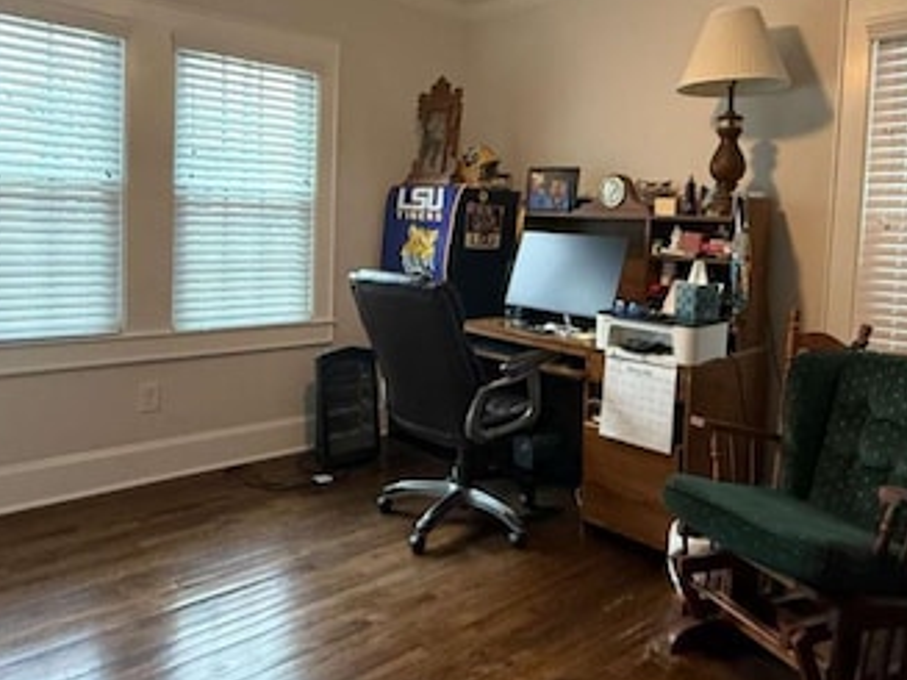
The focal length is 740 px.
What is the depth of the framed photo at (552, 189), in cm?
382.2
